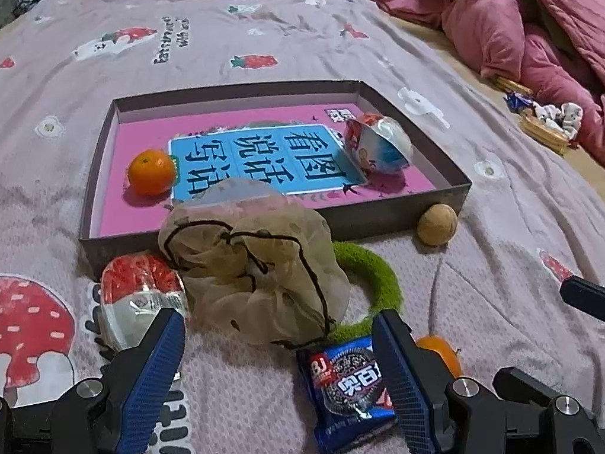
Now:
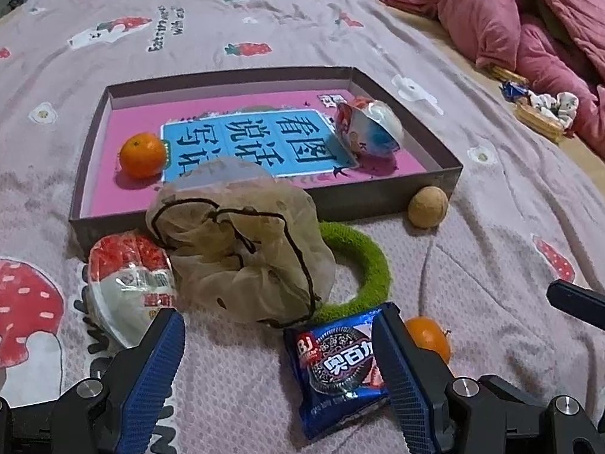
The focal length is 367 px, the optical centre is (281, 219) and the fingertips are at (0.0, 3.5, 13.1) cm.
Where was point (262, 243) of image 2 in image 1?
[275, 264]
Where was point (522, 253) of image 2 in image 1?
[530, 268]
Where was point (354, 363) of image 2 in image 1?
[367, 383]
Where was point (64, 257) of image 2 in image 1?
[73, 275]
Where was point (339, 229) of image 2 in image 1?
[350, 249]
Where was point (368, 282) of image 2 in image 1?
[379, 302]
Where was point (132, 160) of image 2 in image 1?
[141, 178]
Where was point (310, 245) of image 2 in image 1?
[324, 267]
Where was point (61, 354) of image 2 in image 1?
[73, 374]
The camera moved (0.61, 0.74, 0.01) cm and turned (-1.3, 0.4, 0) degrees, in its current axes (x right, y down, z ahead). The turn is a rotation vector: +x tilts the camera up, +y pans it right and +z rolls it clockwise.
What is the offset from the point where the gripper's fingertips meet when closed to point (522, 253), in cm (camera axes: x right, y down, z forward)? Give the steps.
Match in image 1: (530, 268)
Lens distortion: too large to triangulate
Depth ≈ 25.3 cm
Right of the camera ≈ 19.8 cm
Down from the camera ≈ 2.8 cm
From the fingertips = (right, down, depth) − fingertips = (19.8, 2.8, 25.3) − (0.0, 3.5, 13.1) = (19.8, -0.7, 12.2) cm
Is that point where the fingertips would close? no
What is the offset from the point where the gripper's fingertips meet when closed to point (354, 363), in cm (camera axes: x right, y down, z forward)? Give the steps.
Match in image 1: (367, 383)
Lens distortion: too large to triangulate
Depth ≈ 17.1 cm
Right of the camera ≈ 3.6 cm
Down from the camera ≈ 7.2 cm
From the fingertips = (right, down, depth) − fingertips = (3.6, 7.2, 17.1) − (0.0, 3.5, 13.1) = (3.6, 3.7, 4.0) cm
Is that point where the fingertips would close? no
